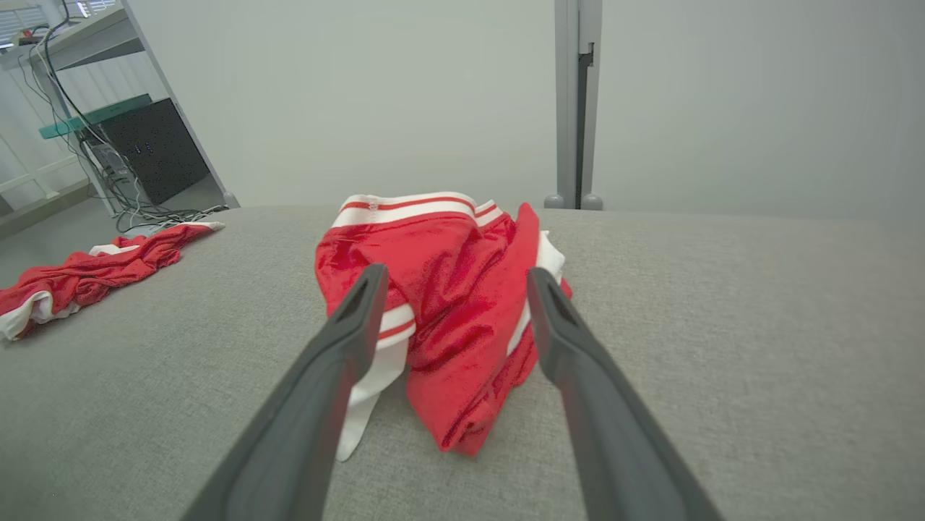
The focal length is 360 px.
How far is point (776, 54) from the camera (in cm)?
46.4
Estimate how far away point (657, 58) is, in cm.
52.0
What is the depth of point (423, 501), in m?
0.180
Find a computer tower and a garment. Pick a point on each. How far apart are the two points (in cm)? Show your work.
Computer tower: at (108, 167), depth ≈ 176.1 cm
Garment: at (448, 289), depth ≈ 19.2 cm
Offset across the image ≈ 188.2 cm
Depth offset = 176.1 − 19.2 = 156.9 cm
Straight-line distance = √(offset across the image² + depth offset²) = √(188.2² + 156.9²) = 245.0 cm
